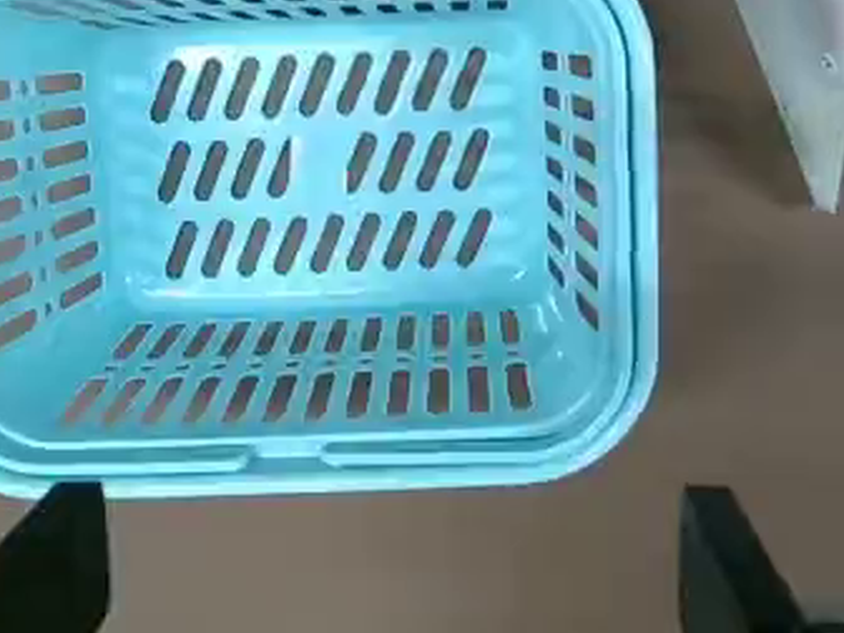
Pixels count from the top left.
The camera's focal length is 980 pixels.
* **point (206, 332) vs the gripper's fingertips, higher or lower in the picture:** Higher.
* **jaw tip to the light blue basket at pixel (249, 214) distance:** 17.3 inches.
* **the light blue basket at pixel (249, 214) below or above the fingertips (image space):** Above.
